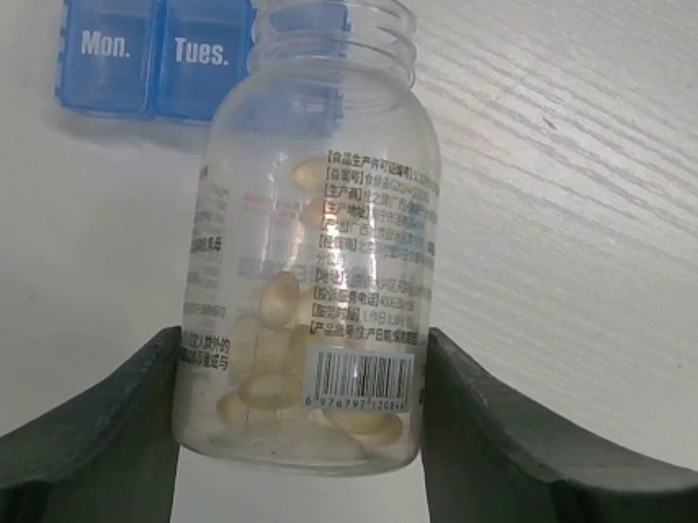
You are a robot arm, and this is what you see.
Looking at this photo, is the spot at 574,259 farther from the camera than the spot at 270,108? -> Yes.
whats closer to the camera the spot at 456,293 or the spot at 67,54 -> spot at 67,54
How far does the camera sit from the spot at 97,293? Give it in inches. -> 8.2
